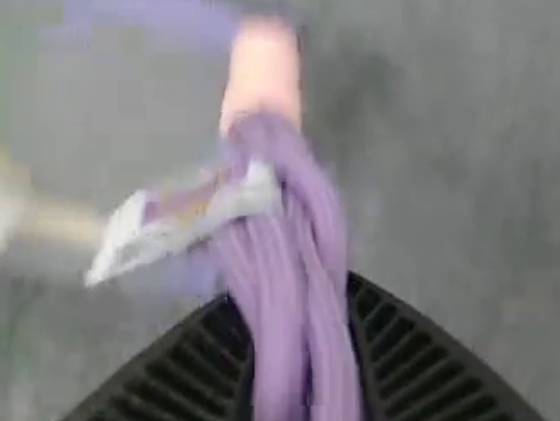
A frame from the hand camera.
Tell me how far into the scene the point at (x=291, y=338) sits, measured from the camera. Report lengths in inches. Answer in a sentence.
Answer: The point at (x=291, y=338) has a depth from the camera of 4.2 inches.
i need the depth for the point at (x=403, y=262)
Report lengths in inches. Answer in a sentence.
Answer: As far as I can tell, the point at (x=403, y=262) is 12.6 inches from the camera.
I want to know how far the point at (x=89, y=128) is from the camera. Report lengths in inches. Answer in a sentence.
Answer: The point at (x=89, y=128) lies at roughly 11.6 inches from the camera.
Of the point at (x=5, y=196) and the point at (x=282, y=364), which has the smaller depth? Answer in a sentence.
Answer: The point at (x=5, y=196) and the point at (x=282, y=364) differ in depth, and the closer of them is the point at (x=282, y=364).
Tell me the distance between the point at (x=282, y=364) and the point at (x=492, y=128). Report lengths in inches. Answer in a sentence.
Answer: The direct distance between the point at (x=282, y=364) and the point at (x=492, y=128) works out to 9.9 inches.
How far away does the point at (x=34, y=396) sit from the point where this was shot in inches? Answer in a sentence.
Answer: From where the picture was taken, the point at (x=34, y=396) is about 11.4 inches away.
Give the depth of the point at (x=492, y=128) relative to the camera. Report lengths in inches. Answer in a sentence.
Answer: As far as I can tell, the point at (x=492, y=128) is 13.0 inches from the camera.
